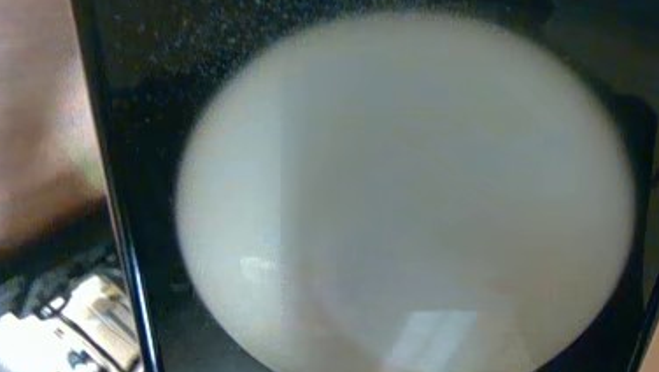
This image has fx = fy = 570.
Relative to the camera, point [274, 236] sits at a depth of 0.072 m.
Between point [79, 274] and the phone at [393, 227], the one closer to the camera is the phone at [393, 227].
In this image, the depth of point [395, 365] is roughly 0.078 m.
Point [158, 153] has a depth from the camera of 0.070 m.
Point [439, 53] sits 0.062 m from the camera.
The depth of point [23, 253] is 0.449 m.
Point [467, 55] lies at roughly 0.062 m from the camera.
